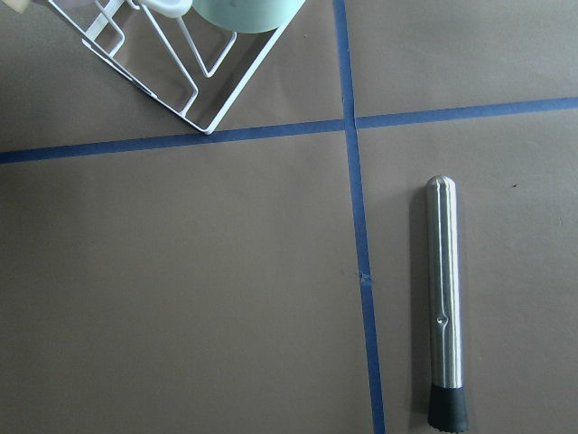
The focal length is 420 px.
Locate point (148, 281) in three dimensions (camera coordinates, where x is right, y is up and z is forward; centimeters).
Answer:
(-12.1, -5.4, 36.2)

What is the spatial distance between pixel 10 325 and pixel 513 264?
43.8 cm

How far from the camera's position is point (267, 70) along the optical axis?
1.188 ft

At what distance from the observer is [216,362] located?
1.189 ft

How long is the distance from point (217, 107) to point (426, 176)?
0.623 ft

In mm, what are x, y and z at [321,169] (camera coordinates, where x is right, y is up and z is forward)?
(27, 43, 362)

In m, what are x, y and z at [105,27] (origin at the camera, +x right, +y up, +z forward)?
(-0.158, 0.165, 0.359)

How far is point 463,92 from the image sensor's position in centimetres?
36.2

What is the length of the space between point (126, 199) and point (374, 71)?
240 millimetres

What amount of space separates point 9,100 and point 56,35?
0.228 feet

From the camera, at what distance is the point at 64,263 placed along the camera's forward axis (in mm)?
362

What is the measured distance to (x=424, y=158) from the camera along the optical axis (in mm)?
362

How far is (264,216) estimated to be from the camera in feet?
1.188

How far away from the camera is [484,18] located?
0.362 m

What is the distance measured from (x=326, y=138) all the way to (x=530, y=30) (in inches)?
7.88

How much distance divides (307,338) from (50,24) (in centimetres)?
35.1

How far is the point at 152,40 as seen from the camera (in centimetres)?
36.1

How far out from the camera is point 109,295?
362 mm
